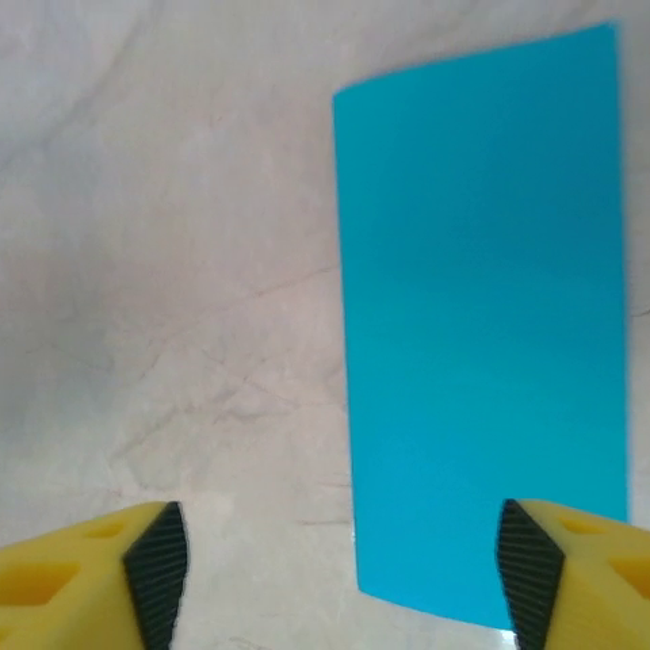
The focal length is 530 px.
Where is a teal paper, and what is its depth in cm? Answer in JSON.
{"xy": [480, 172], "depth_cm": 17.8}
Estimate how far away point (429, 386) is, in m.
0.191
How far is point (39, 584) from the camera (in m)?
0.071
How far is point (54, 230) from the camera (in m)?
0.310
